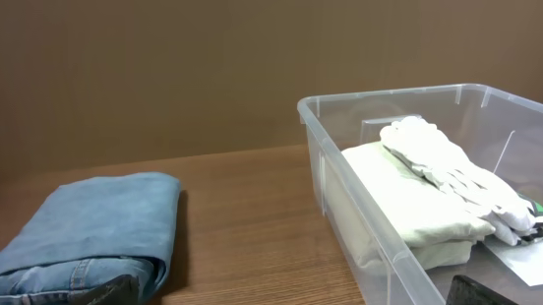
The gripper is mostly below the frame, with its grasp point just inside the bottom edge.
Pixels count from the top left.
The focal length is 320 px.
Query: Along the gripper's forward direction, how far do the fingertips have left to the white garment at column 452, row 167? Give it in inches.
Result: 9.2 in.
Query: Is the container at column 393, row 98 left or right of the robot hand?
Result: Right.
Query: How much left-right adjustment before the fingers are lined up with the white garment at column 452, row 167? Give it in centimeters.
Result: Right: 16.3 cm.
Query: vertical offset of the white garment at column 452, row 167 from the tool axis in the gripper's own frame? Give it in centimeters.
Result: Down: 6.5 cm.
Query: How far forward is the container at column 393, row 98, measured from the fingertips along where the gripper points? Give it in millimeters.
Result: 378 mm.
